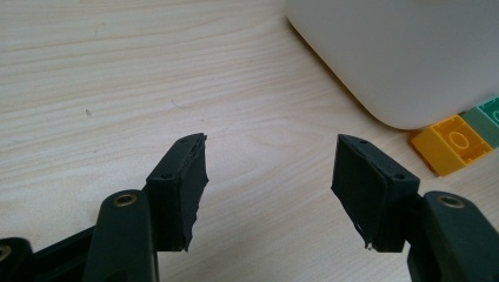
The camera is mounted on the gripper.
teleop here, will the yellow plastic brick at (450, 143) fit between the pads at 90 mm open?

yes

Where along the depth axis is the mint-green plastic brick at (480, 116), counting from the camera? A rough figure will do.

185 mm

